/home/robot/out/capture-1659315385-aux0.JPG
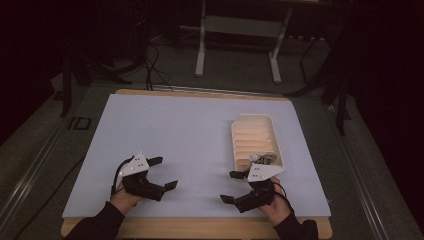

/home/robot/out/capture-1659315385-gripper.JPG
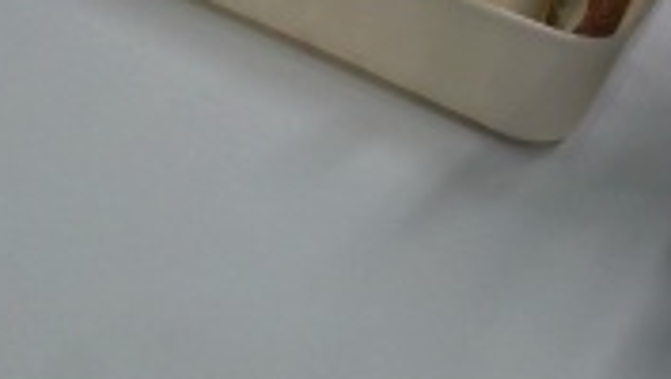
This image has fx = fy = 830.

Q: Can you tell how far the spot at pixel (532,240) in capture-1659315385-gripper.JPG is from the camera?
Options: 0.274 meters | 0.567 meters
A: 0.274 meters
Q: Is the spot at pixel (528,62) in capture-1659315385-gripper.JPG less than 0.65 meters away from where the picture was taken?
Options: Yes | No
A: Yes
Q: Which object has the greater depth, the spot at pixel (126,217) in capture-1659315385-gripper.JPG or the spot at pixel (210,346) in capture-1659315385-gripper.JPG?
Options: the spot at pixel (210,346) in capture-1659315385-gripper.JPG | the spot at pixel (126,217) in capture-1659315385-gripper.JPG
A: the spot at pixel (126,217) in capture-1659315385-gripper.JPG
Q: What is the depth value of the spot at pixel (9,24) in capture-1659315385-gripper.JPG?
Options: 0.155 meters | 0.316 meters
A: 0.316 meters
